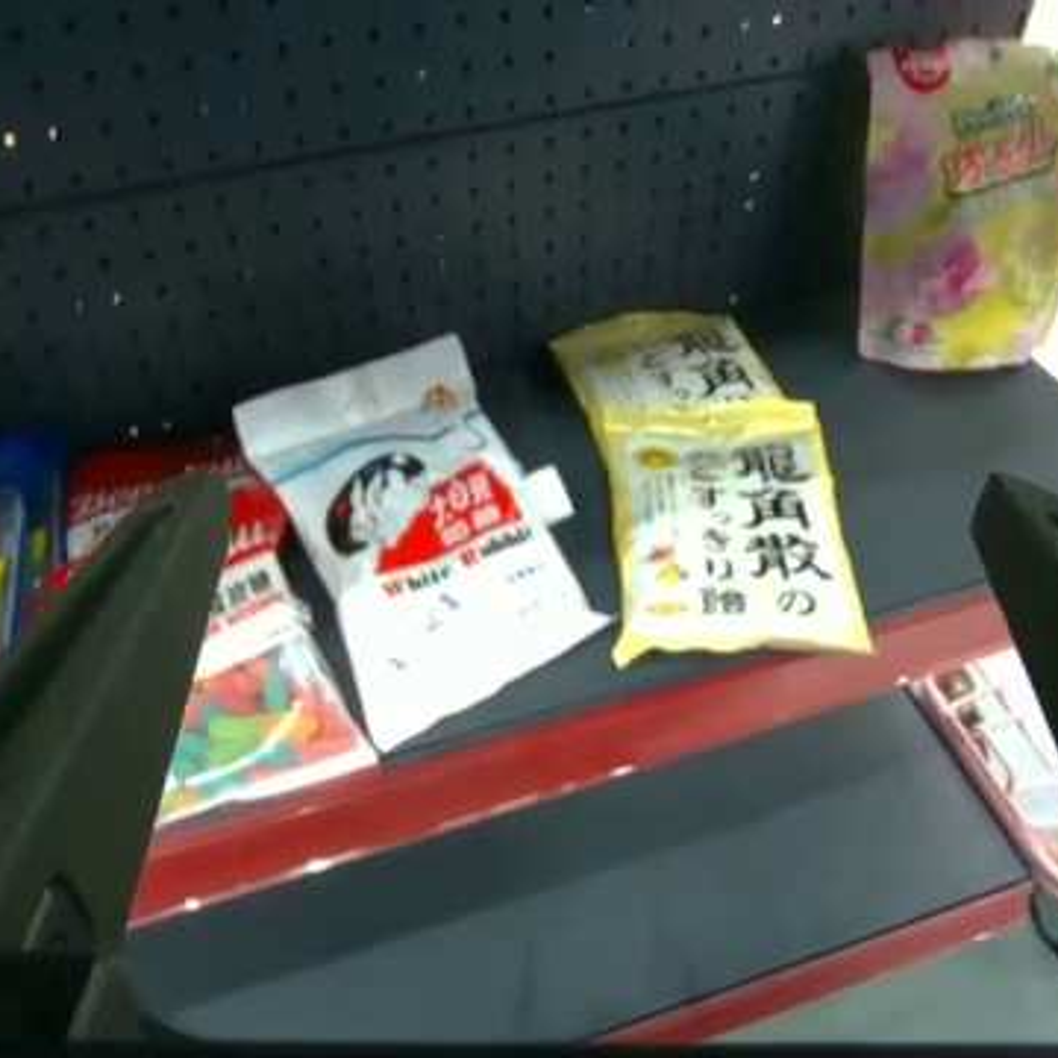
The flat snack packets is roughly 4.9 in across.
From the viewpoint of this photo, the flat snack packets is 21.5 in away.
